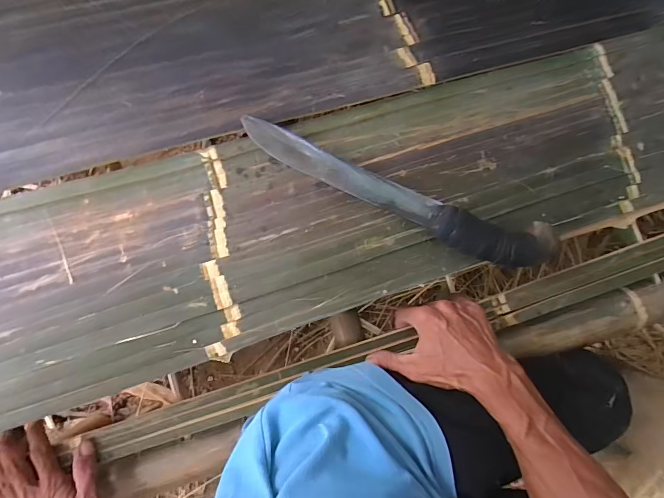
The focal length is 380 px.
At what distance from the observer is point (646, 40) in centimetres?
50.0

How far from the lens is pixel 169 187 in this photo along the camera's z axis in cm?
40.8

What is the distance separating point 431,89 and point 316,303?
29.1 cm

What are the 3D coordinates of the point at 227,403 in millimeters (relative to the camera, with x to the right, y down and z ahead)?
(-125, 184, 451)

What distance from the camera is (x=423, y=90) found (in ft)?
1.481

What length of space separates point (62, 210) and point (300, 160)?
25.2 cm

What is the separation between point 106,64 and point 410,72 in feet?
1.113

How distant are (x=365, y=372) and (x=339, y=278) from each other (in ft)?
0.364

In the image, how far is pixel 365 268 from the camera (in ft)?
1.358

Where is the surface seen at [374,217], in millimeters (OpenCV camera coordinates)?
(48, -35, 421)

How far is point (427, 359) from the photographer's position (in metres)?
0.406

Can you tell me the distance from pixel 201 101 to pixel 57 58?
0.499 ft

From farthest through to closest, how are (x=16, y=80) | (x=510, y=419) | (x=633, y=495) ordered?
1. (x=633, y=495)
2. (x=16, y=80)
3. (x=510, y=419)

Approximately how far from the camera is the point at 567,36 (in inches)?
19.01

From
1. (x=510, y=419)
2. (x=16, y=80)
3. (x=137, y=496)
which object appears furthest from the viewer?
(x=137, y=496)

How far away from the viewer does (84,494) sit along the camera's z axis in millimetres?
413

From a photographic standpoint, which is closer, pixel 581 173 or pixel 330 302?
pixel 330 302

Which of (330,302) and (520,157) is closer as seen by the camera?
(330,302)

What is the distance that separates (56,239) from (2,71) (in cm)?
18.6

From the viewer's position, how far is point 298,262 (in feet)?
1.328

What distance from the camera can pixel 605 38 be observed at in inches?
19.41

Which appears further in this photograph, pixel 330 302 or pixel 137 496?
pixel 137 496

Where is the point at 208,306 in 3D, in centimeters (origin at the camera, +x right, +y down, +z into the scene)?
(-12.7, 5.9, 38.6)
